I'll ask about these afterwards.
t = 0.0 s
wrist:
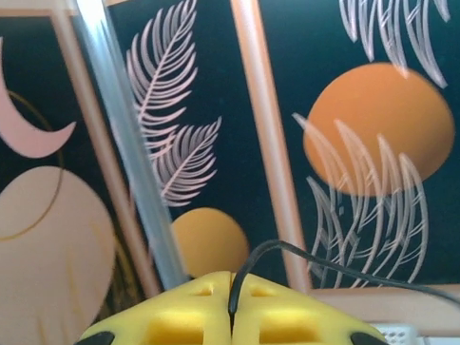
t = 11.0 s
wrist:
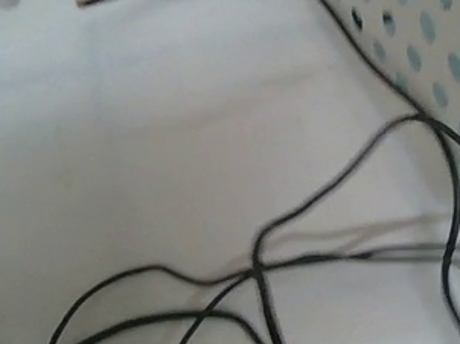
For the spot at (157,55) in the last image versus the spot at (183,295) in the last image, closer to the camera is the spot at (183,295) in the last image.
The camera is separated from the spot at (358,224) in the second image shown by 19.8 centimetres.
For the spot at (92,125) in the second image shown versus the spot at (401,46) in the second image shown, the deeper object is the spot at (92,125) in the second image shown.
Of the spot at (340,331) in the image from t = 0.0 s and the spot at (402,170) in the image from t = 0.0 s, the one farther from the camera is the spot at (402,170) in the image from t = 0.0 s.
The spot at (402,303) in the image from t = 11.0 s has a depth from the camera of 18.7 centimetres.
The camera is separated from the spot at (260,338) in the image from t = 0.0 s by 7.2 centimetres.
